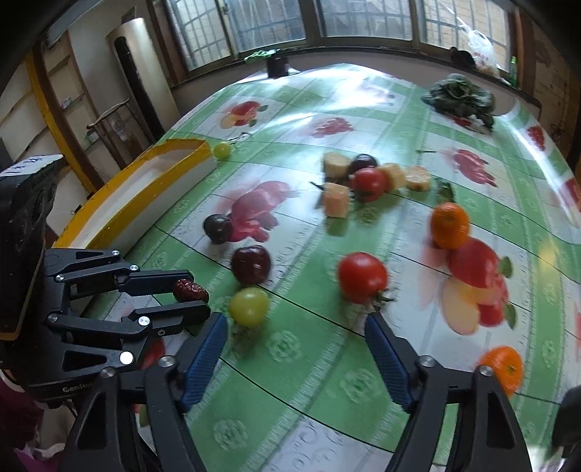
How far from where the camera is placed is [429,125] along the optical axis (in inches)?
11.00

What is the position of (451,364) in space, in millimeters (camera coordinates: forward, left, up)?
(102, -100, -67)

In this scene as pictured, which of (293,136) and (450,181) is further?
(293,136)

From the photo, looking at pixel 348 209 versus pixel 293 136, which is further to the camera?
pixel 293 136

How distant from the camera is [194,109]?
1.318 ft

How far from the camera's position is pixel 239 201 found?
8.80 inches

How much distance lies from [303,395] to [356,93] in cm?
52.1

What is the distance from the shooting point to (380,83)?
15.13 inches

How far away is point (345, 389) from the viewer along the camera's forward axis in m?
0.110

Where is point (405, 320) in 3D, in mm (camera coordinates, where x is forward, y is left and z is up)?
(127, -73, -40)

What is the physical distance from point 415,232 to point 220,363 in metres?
0.178

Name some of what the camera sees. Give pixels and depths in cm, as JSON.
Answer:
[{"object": "date", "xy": [190, 291], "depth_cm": 14.4}, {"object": "green grape", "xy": [249, 306], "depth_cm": 13.1}, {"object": "red tomato", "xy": [363, 278], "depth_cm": 12.3}]

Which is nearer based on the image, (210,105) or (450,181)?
(450,181)

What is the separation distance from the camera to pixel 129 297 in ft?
0.580

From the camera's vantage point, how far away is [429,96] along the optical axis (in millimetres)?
344

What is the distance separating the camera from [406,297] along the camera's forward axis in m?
0.136

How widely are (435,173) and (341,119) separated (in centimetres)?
19.1
